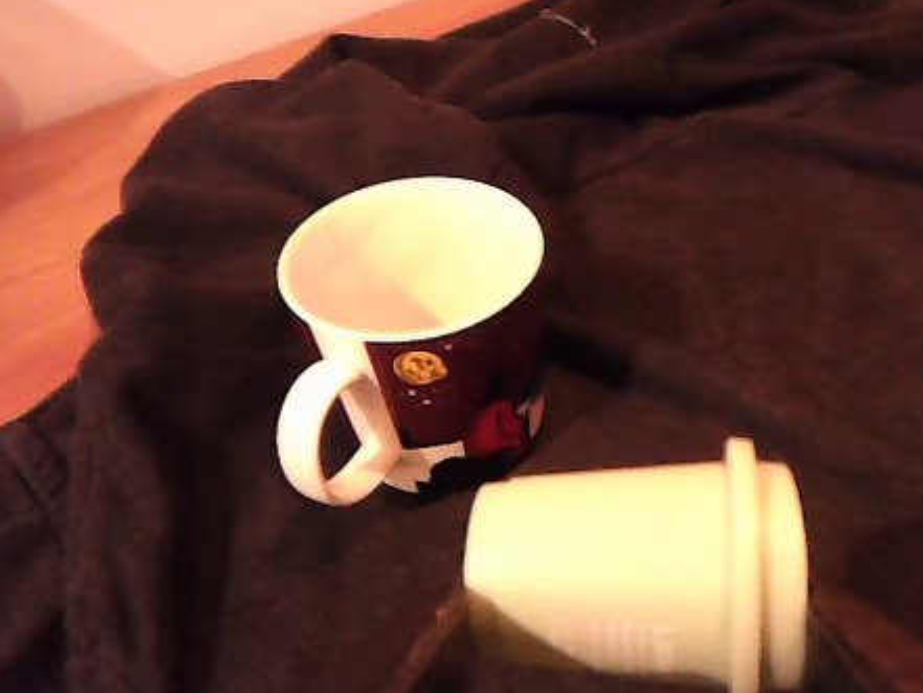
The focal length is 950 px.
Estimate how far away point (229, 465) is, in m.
0.335
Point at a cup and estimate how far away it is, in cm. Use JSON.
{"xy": [407, 277], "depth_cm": 32.1}
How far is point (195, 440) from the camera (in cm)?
33.5
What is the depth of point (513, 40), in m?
0.504
